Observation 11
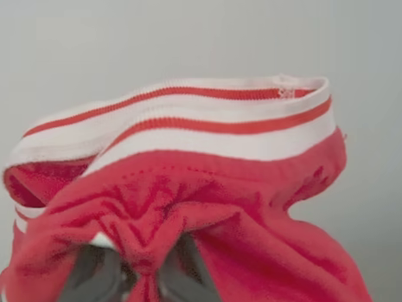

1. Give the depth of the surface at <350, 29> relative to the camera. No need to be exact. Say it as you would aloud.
five hundred forty millimetres
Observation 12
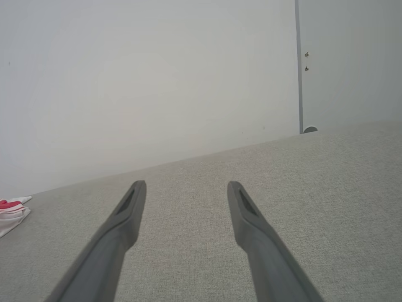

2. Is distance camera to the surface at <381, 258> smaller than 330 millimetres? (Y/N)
Y
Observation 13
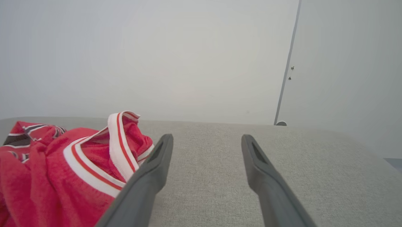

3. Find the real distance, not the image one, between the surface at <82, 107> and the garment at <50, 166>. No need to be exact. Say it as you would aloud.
six hundred thirteen millimetres
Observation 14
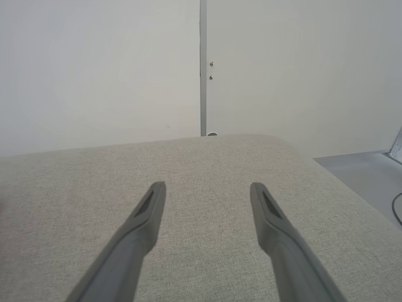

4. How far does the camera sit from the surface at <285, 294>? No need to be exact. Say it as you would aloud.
sixty-five millimetres
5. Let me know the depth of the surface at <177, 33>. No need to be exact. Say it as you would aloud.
five hundred thirty millimetres
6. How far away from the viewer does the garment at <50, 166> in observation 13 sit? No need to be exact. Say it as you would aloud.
one hundred sixty-four millimetres
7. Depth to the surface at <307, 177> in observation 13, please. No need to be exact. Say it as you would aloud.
two hundred ninety millimetres
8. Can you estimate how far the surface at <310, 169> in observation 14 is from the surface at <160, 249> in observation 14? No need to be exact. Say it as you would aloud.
two hundred seventy-nine millimetres
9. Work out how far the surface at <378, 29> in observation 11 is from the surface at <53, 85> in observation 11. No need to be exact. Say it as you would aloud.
four hundred one millimetres
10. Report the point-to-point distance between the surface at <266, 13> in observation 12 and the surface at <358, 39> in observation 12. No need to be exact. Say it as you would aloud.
two hundred seventy-two millimetres
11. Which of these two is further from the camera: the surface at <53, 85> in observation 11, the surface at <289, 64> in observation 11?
the surface at <289, 64> in observation 11
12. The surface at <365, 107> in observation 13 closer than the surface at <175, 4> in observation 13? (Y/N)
N
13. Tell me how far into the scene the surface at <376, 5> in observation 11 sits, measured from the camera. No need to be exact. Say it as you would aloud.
five hundred thirty-four millimetres
